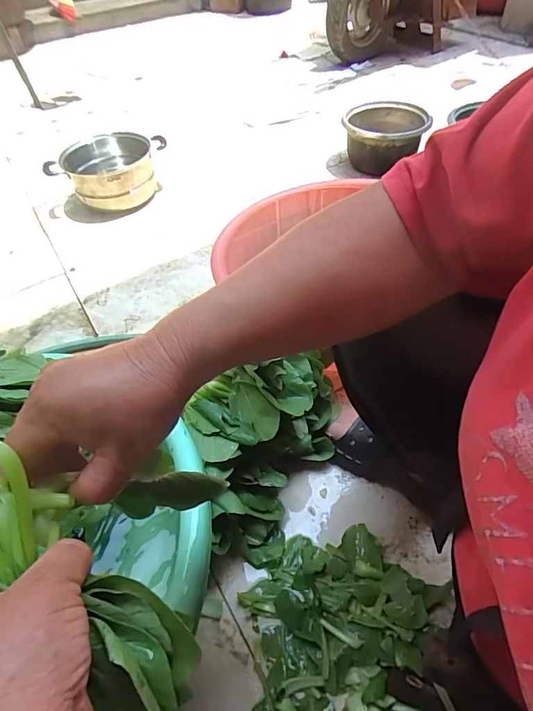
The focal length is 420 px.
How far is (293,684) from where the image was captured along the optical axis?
0.51 metres

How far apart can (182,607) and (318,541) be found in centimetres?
28.5

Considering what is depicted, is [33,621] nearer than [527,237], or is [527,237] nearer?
[33,621]

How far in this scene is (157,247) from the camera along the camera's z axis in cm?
156.1

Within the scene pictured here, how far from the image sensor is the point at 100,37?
6.815 ft

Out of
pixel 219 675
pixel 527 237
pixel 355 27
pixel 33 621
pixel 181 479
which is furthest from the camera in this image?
pixel 355 27

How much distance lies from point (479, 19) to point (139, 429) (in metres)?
2.86

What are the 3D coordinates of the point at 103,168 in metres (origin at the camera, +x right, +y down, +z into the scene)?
(-0.537, -0.614, 1.365)

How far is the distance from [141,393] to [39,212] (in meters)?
1.35

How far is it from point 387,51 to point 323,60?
42.5 cm

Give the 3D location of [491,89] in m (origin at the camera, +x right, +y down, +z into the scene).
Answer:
(1.060, -1.257, 1.963)

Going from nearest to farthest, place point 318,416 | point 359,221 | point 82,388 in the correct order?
point 82,388, point 359,221, point 318,416

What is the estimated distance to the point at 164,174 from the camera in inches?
53.43

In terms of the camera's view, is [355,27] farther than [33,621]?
Yes

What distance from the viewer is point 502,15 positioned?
2.11 meters

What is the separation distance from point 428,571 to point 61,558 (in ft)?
1.81

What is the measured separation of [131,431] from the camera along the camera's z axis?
0.24m

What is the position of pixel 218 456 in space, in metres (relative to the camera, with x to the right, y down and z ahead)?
(-0.067, 0.140, 0.574)

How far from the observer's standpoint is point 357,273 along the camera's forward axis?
26.0 centimetres

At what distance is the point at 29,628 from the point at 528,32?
2956 millimetres

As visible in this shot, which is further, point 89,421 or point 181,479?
point 181,479

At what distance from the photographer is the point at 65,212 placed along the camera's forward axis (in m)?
1.35

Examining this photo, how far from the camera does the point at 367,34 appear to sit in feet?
6.88
